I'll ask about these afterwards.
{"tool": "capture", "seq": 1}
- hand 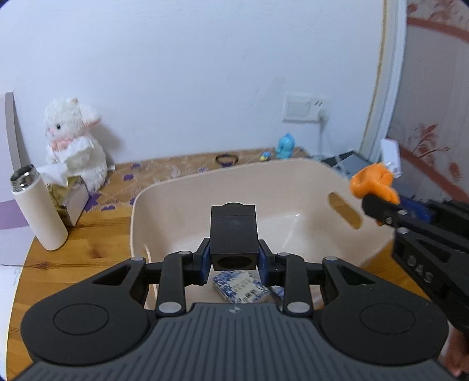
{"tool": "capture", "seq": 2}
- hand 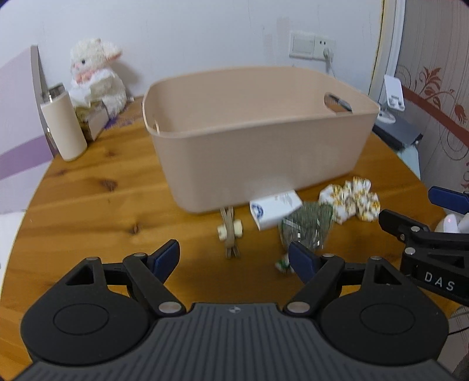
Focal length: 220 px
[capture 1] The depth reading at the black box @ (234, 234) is 0.14 m.
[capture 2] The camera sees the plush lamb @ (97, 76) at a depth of 0.39 m.
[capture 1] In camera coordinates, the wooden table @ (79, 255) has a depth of 0.29 m.
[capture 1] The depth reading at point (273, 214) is 0.39 m.
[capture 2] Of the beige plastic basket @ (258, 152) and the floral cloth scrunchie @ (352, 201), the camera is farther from the floral cloth scrunchie.
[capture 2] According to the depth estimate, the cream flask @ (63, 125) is 0.30 m from the camera.
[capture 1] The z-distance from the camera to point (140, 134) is 0.52 m.
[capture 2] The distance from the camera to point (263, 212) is 0.24 m.
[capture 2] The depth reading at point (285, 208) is 0.25 m.
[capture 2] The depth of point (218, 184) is 0.22 m.
